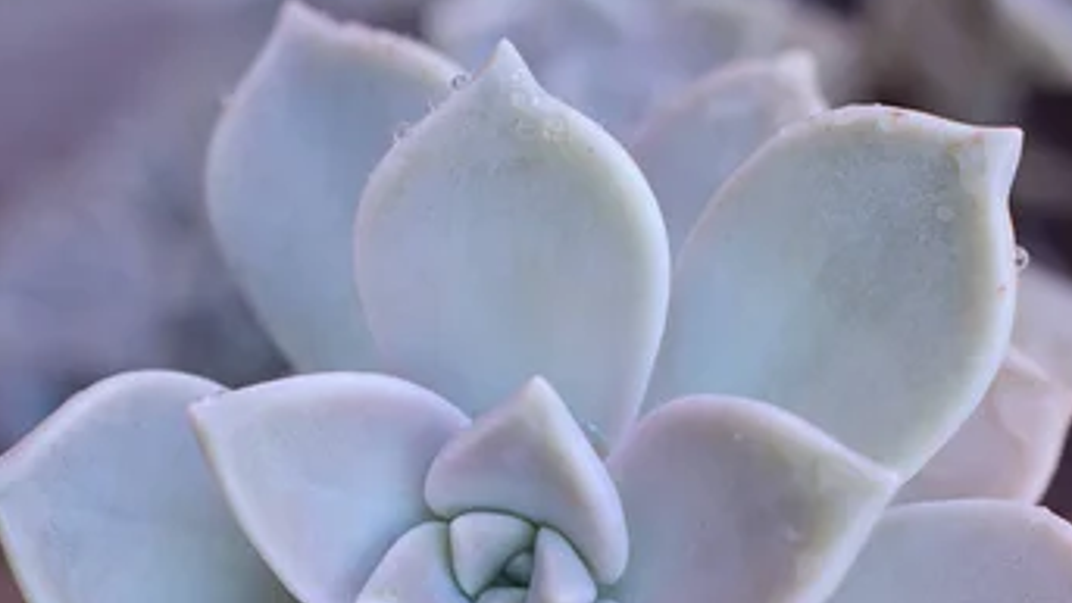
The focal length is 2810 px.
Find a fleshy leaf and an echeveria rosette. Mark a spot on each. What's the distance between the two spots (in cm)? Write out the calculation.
Fleshy leaf: at (514, 254), depth ≈ 18.6 cm
Echeveria rosette: at (645, 598), depth ≈ 18.3 cm
Gap across the image ≈ 2.4 cm
Depth gap = 18.6 − 18.3 = 0.3 cm
Distance = √(gap across the image² + depth gap²) = √(2.4² + 0.3²) = 2.4 cm
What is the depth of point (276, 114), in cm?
20.3
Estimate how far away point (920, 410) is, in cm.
18.0
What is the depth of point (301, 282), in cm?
20.6
